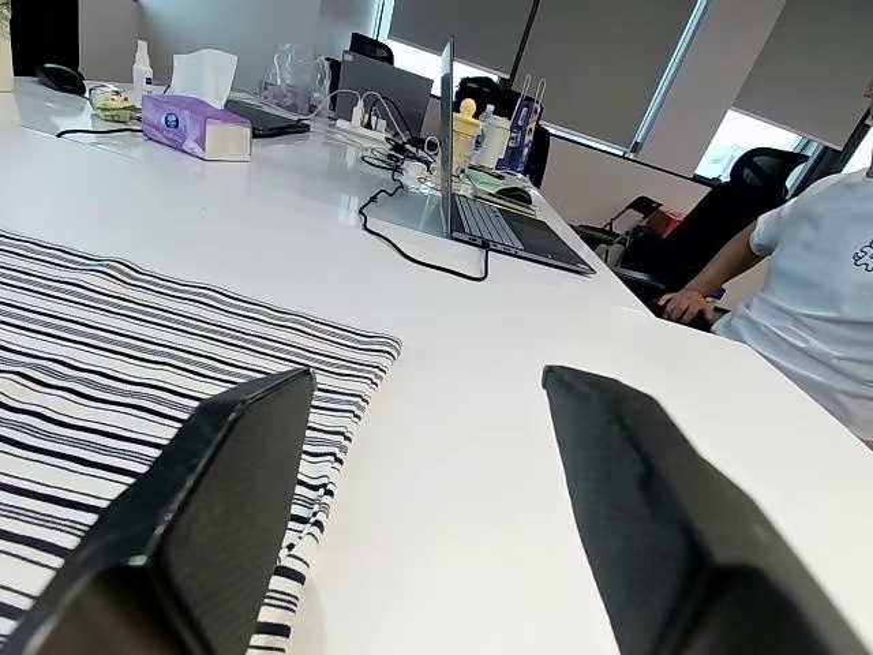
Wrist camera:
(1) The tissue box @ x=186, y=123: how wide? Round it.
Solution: 7 centimeters.
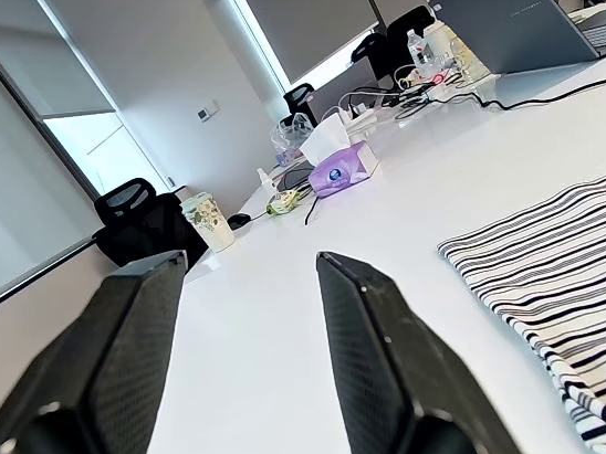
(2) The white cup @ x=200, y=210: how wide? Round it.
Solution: 7 centimeters.
